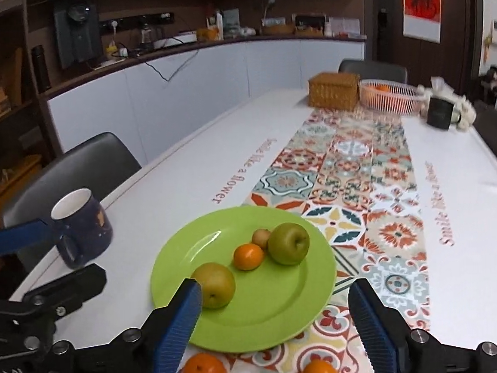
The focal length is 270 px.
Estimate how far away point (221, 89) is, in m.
1.621
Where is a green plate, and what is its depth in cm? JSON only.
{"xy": [271, 315], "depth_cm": 26.5}
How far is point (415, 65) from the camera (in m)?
1.818
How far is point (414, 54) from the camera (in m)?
1.765
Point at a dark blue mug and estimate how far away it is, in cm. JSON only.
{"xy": [81, 225], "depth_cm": 31.2}
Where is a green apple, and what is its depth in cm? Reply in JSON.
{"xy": [288, 244], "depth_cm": 29.9}
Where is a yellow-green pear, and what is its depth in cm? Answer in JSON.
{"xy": [213, 285], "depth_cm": 25.6}
